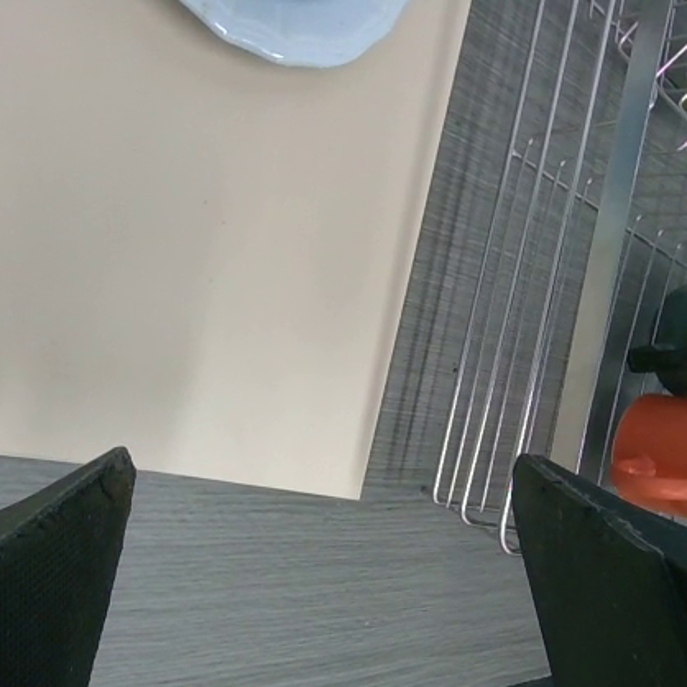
1. Drag the rack seen at (625, 204) horizontally toward the nearest side edge of the frame. Which of its sides is at the back, left or right?
Left
2. To tow the orange handled mug closer to the centre of the photo, which side of it should the rope be tied to, right or left?
Left
